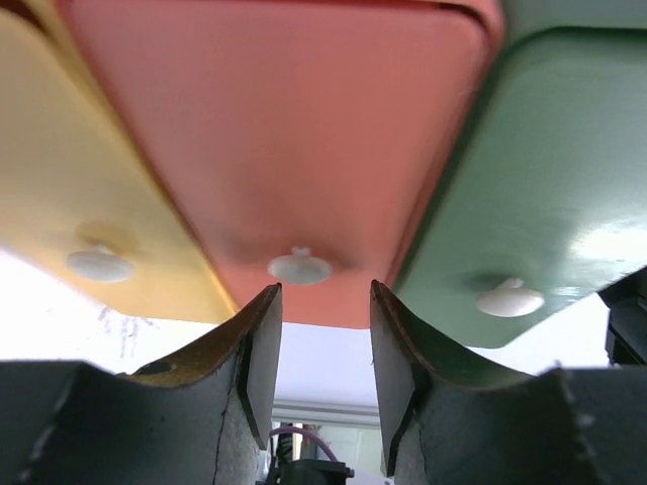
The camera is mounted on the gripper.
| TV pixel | no TV visible |
| depth of the yellow drawer at column 71, row 182 (metres) | 0.100 |
| deeper object, the point at column 154, row 35 vs the point at column 309, row 442 | point at column 309, row 442 |
